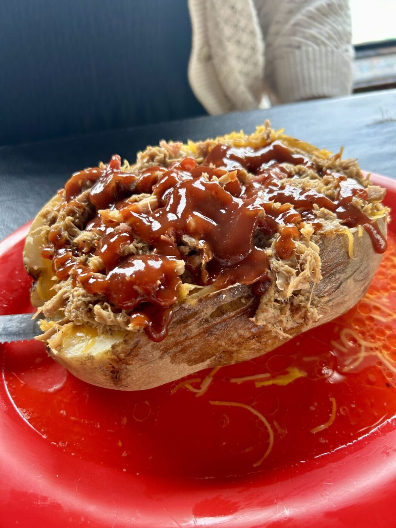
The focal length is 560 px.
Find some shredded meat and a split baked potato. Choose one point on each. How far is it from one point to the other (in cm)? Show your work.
Shredded meat: pixel (282, 272), depth ≈ 20.1 cm
Split baked potato: pixel (200, 257), depth ≈ 19.9 cm
Offset in the image plane ≈ 2.9 cm
Depth offset = 20.1 − 19.9 = 0.2 cm
Straight-line distance = √(offset in the image plane² + depth offset²) = √(2.9² + 0.2²) = 2.9 cm
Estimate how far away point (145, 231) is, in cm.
20.0
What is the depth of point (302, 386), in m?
0.22
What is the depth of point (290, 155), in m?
0.25
